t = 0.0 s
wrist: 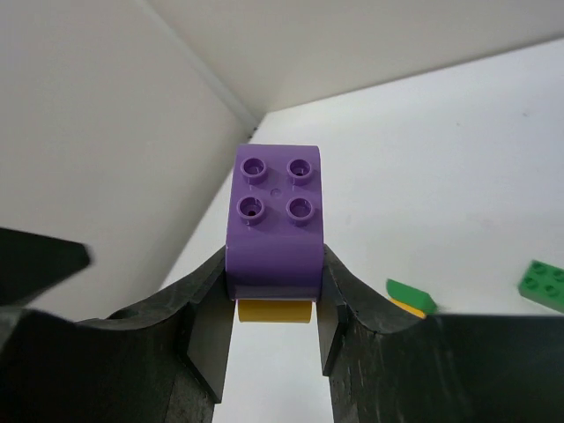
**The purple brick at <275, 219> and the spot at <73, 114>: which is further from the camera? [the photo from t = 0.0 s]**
spot at <73, 114>

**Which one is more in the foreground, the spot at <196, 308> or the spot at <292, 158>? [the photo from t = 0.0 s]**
spot at <196, 308>

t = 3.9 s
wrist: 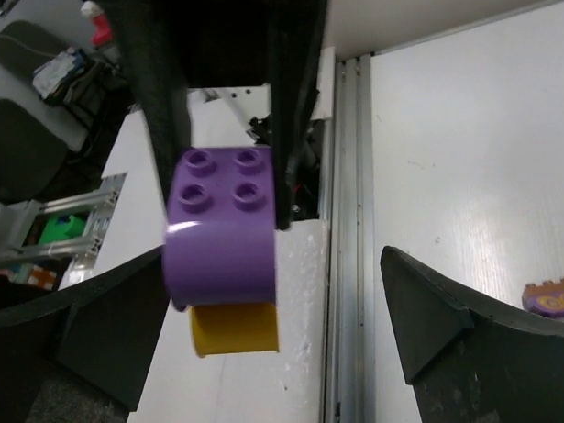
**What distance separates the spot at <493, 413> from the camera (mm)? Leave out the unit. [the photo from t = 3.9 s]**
70

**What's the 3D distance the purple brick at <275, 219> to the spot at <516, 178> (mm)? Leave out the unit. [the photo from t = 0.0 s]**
389

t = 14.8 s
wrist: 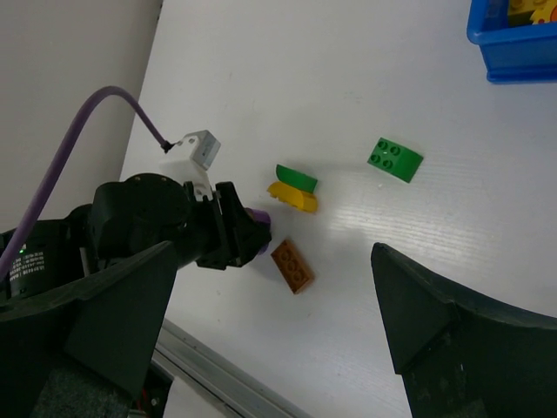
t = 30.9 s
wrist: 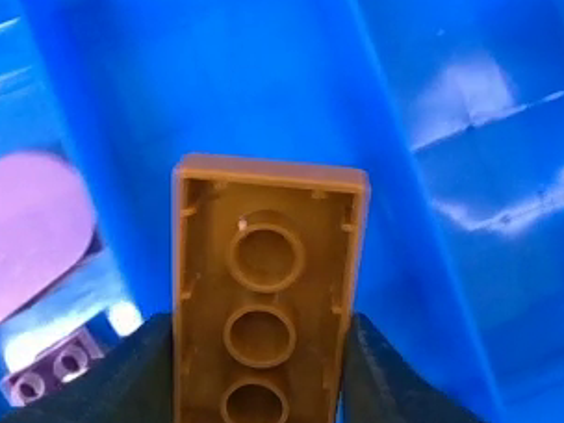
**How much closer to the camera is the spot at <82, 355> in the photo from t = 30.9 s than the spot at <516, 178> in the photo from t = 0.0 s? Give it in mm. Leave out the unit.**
167

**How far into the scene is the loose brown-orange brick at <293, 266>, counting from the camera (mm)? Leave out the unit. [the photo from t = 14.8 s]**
428

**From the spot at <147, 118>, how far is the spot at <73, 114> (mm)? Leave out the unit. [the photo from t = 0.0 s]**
142

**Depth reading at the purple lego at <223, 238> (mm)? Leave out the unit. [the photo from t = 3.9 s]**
104

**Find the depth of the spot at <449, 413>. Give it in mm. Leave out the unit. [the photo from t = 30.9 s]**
92

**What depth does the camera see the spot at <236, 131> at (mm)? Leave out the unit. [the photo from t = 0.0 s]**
909

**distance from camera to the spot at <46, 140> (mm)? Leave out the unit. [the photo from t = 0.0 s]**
602

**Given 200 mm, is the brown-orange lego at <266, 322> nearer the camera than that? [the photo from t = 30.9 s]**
yes

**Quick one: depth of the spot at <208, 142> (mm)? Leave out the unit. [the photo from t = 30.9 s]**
249

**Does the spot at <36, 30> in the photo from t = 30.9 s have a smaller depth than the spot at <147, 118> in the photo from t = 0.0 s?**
yes

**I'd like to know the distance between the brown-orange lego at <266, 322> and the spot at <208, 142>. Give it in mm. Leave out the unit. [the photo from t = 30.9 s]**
123

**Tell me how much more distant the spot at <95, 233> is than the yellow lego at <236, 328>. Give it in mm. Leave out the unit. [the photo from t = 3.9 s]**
653

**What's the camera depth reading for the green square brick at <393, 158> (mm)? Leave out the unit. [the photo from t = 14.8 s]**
362

